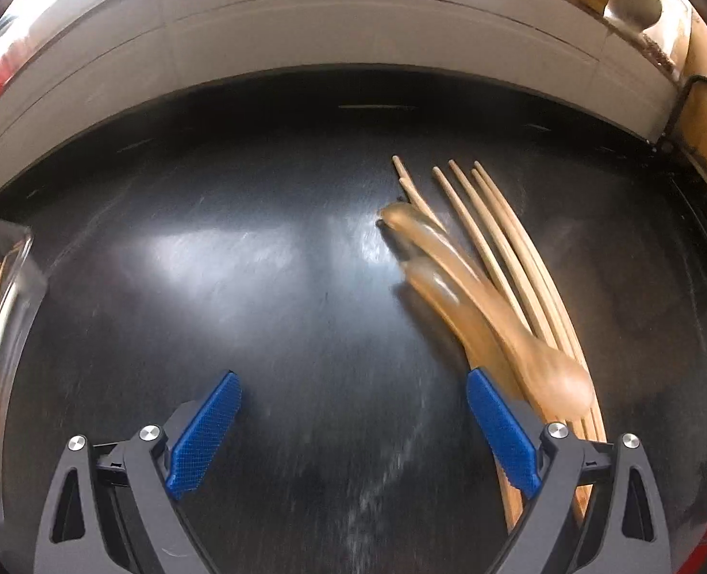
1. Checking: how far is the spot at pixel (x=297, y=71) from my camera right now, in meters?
0.203 meters
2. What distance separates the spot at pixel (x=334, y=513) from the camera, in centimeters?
9.1 centimeters
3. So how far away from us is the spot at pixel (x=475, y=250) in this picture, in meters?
0.155 meters
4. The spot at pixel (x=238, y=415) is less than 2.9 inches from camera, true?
No
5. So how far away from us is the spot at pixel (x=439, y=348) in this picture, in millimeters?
127 millimeters
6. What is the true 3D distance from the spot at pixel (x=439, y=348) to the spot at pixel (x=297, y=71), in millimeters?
243 millimeters
